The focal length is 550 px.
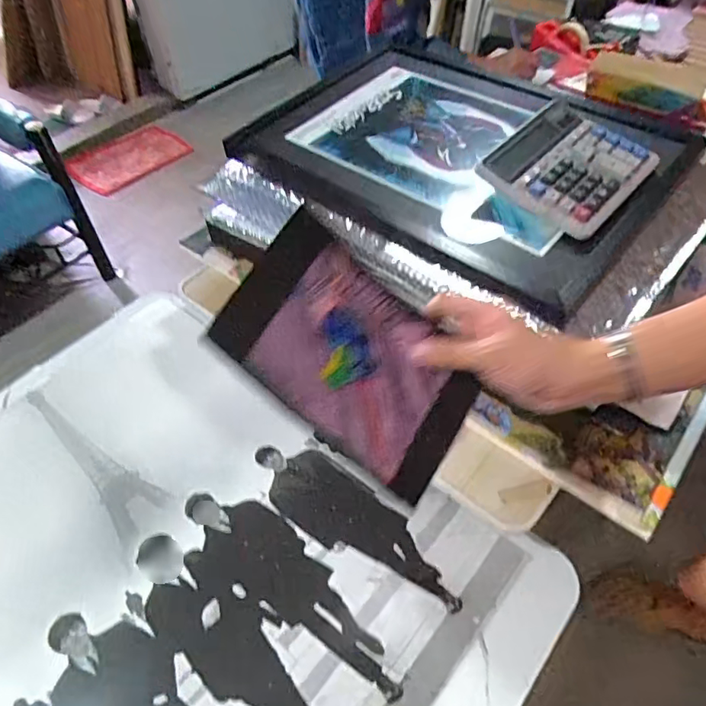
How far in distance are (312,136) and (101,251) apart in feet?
4.676

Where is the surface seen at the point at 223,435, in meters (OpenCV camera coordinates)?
(-0.182, 0.116, 0.775)

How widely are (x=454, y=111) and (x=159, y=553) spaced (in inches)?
28.25

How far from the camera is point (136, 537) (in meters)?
0.672

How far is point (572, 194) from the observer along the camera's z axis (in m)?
0.649

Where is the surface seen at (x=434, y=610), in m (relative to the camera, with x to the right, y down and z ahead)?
(0.089, 0.281, 0.605)

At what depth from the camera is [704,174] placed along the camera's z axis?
73.4 centimetres

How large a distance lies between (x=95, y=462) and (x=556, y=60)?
1.159 meters

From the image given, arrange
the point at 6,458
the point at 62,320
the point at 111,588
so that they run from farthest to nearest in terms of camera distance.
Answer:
the point at 62,320 > the point at 6,458 > the point at 111,588

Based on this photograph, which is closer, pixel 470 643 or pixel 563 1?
pixel 470 643

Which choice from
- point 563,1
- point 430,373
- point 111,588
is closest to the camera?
point 430,373

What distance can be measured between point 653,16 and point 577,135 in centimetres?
102.3

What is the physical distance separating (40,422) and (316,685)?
532 millimetres

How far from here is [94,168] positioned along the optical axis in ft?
7.872

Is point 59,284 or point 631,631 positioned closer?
point 631,631

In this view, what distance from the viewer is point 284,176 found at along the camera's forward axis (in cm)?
76.7

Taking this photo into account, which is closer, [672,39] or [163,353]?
[163,353]

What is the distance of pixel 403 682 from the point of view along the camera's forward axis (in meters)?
0.562

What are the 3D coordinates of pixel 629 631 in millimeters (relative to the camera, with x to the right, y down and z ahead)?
(565, 570, 1133)

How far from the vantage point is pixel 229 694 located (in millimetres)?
560

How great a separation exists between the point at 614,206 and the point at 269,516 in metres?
0.556

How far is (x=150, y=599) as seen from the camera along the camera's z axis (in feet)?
2.047

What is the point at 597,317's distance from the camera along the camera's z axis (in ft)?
2.035
